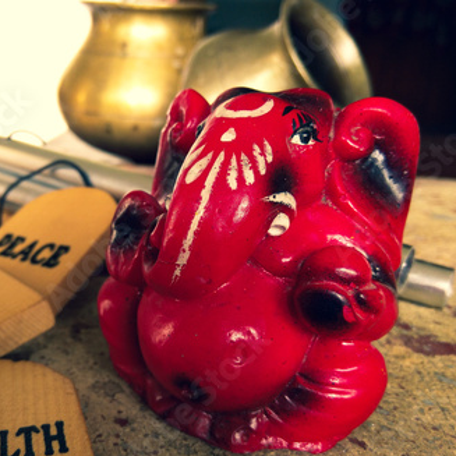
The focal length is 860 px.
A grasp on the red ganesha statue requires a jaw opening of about 7.2 centimetres.
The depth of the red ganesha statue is 16.9 centimetres.
